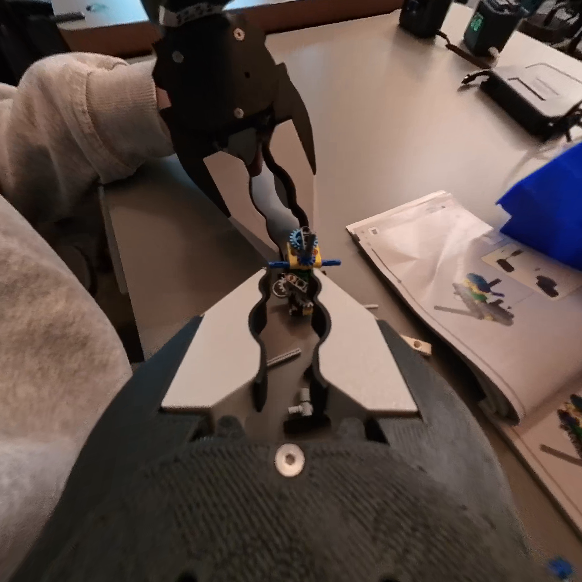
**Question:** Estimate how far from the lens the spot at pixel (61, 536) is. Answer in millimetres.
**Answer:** 43 millimetres

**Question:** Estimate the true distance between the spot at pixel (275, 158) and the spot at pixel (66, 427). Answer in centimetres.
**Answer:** 20.9 centimetres

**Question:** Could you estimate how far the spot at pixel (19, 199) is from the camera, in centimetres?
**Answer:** 23.9 centimetres

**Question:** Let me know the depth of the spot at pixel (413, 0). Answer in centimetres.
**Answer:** 42.2 centimetres

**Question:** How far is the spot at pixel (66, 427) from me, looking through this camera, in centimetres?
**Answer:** 13.7 centimetres

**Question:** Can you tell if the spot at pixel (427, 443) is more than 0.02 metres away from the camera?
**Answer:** yep

